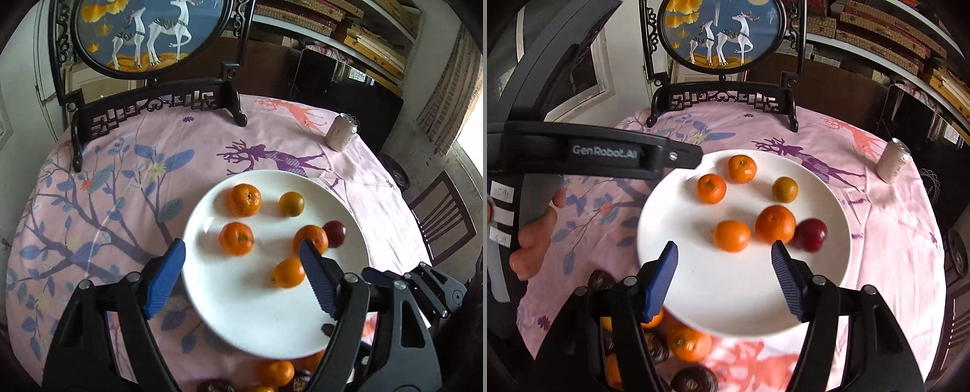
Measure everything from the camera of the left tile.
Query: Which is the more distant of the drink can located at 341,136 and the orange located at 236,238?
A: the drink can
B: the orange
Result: A
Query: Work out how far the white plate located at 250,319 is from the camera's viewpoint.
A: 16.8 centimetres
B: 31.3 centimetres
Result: A
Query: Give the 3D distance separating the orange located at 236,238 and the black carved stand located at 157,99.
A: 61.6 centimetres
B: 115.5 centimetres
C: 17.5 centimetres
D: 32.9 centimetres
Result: D
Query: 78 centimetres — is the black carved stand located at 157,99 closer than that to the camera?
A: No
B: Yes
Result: B
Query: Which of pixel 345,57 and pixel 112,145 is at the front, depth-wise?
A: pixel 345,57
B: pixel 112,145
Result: B
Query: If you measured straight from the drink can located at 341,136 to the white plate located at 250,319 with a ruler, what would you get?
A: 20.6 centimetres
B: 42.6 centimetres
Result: B
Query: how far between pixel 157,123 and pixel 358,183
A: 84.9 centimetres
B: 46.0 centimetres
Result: B
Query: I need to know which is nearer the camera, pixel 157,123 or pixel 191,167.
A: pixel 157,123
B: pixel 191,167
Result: B
